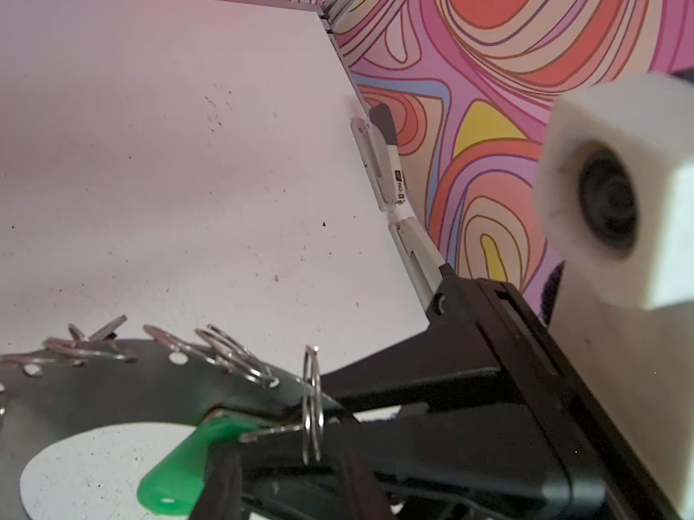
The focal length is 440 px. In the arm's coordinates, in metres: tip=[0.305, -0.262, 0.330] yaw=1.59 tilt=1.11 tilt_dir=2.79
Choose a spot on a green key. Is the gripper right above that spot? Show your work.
Green key: at (178, 474)
Going straight down, the gripper lands at: (257, 478)
Error right in the picture ≈ -0.009 m
Error up in the picture ≈ 0.001 m
Picture right, in the arm's axes = (cos(yaw), sin(yaw)) = (cos(1.59), sin(1.59)) = (-0.019, 1.000)
Picture up, in the arm's axes = (-sin(yaw), cos(yaw)) = (-1.000, -0.019)
Move = error right × picture right + error up × picture up = -0.009 × (-0.019, 1.000) + 0.001 × (-1.000, -0.019) = (-0.001, -0.009) m
New position = tip + move = (0.305, -0.262) + (-0.001, -0.009) = (0.304, -0.271) m
Length of the move = √((-0.001)² + (-0.009)²) = 0.009 m
Lined up (within 0.02 m)? 0.009 < 0.02, so yes
